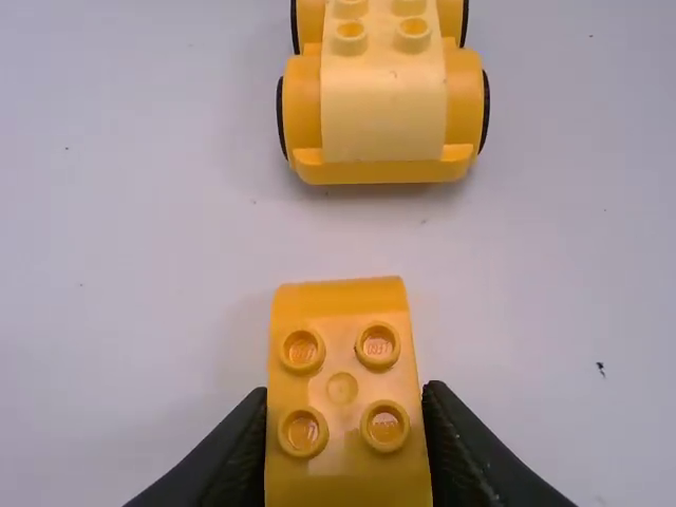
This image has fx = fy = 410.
The point at (377, 363) and the point at (430, 364): which one is nearer to the camera? Answer in a sentence.
From the camera's viewpoint, the closer of the point at (377, 363) and the point at (430, 364) is the point at (377, 363).
Range to the point at (407, 400)? Answer in a sentence.
Along the camera's viewing axis, the point at (407, 400) is 3.3 inches out.
What's the distance from my viewpoint to the point at (616, 32)? Answer in a sentence.
Along the camera's viewing axis, the point at (616, 32) is 6.4 inches out.
How far from the camera would you say the point at (296, 450) is? Answer in a sentence.
The scene depth at the point at (296, 450) is 3.1 inches.
Say how far the point at (82, 87) is from the point at (616, 32). Answer in a sentence.
The distance of the point at (82, 87) from the point at (616, 32) is about 8.5 inches.
How far off is the point at (229, 254) from whoever took this picture? Answer in a sentence.
The range from the camera to the point at (229, 254) is 4.9 inches.
